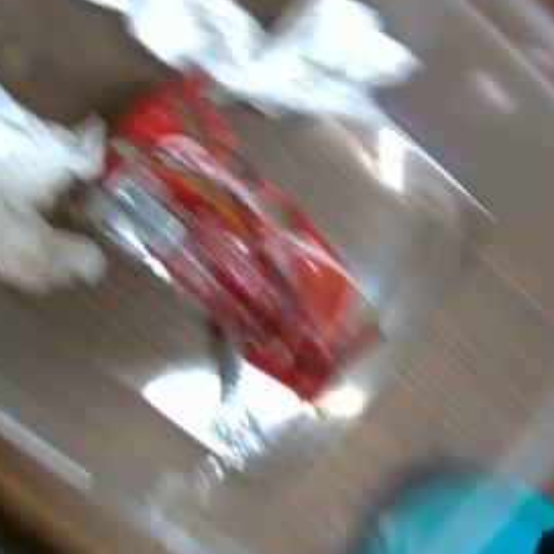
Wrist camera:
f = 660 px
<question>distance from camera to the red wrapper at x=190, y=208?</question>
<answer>252 mm.</answer>
